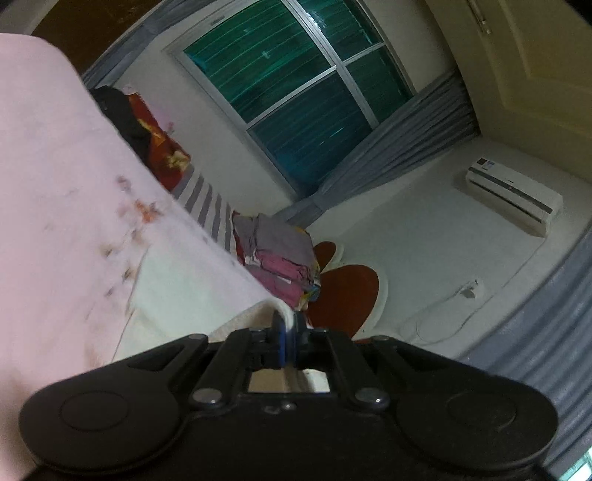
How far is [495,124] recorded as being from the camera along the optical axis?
1741 millimetres

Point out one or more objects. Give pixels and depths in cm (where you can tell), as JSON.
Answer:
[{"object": "pink floral bedsheet", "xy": [55, 177]}, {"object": "pale garment", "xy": [192, 292], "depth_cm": 43.9}]

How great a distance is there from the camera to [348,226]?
2.395 m

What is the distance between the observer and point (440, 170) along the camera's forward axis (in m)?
2.160

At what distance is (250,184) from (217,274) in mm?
1590

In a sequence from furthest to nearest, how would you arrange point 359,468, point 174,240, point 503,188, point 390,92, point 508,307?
point 390,92, point 503,188, point 508,307, point 174,240, point 359,468

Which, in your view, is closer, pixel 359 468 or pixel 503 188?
pixel 359 468

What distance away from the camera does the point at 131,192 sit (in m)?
0.420

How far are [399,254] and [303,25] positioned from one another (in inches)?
73.20

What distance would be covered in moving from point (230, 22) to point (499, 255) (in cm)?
236.9

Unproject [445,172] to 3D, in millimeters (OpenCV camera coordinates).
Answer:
(1376, -726, 2114)

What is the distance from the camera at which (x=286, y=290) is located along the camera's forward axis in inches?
65.00

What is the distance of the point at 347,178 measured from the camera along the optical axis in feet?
6.945

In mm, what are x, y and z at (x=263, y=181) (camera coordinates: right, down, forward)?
(-208, -554, 2061)

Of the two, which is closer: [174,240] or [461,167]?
[174,240]

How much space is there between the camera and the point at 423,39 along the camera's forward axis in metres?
1.624

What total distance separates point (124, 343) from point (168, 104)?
186.4 cm

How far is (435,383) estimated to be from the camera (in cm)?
6.1
